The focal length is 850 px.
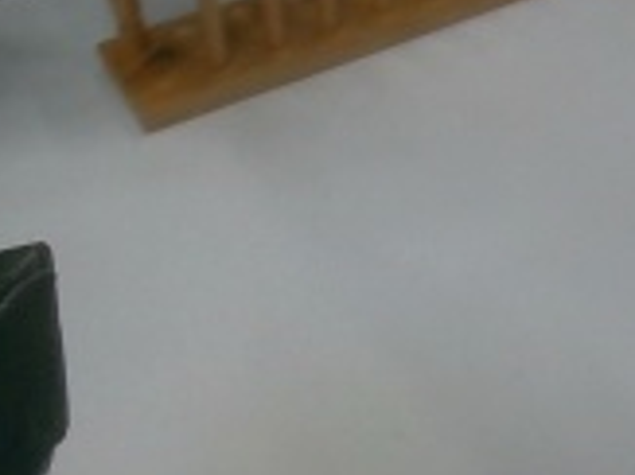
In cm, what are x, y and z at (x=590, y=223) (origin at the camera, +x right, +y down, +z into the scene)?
(11.1, -0.6, 33.5)

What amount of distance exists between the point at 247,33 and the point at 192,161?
0.09 m

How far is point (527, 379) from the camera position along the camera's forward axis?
28.5cm

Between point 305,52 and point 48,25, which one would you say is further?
point 48,25

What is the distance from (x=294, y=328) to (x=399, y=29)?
0.639ft

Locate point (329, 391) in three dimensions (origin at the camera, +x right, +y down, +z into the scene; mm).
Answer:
(5, 53, 292)

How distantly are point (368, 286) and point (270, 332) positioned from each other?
41 mm

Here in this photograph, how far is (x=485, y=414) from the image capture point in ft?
0.91

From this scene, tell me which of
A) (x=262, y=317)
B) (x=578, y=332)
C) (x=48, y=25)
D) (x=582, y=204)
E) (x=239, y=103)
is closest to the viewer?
(x=578, y=332)

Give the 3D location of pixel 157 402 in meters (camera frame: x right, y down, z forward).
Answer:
(-0.054, 0.057, 0.296)

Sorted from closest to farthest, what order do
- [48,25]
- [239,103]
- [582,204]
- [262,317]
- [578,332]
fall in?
[578,332] → [262,317] → [582,204] → [239,103] → [48,25]

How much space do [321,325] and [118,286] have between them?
8.3 cm

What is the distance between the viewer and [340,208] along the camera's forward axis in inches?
14.04

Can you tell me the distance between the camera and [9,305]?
0.261 feet

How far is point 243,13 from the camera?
1.478 feet

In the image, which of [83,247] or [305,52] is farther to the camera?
[305,52]

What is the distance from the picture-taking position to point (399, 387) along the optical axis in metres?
0.29

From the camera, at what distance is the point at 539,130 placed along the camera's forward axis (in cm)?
38.0

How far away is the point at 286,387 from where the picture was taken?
29.5 cm

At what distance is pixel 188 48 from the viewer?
1.415ft

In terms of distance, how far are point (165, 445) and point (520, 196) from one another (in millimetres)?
173

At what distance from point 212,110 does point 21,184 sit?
93mm
